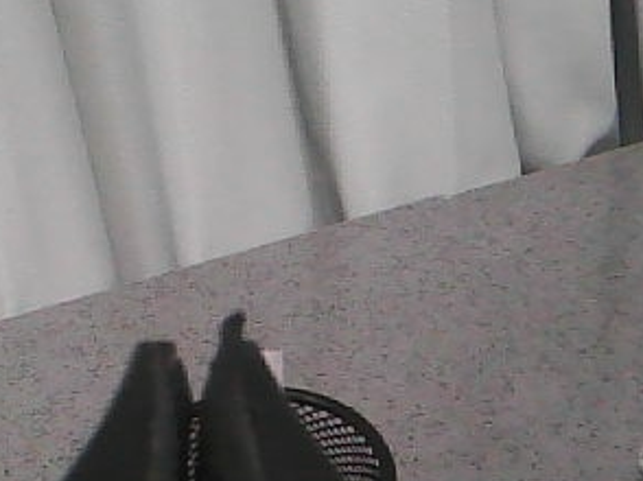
**Guess how far pixel <335, 374> is from the lens. I need it in mm. Reply in plain English.**
574 mm, roughly.

**What is the depth value of pixel <88, 252> (mm)? Reply in plain English.**
Pixel <88, 252> sits about 636 mm away.

**Give the depth of pixel <574, 250> relative to the camera. I need it in mm. Reply in plain English.**
Around 668 mm.

**how far away is pixel <92, 224> from the camera in this shot
I need it in mm. Reply in plain English.**
It's roughly 630 mm from the lens.

**Tell me the distance from the camera to pixel <635, 241>. I need it in mm. Reply in plain English.**
671 mm or so.

**Report the depth value at pixel <346, 313>. I need it in mm. Reply in plain English.**
About 622 mm.

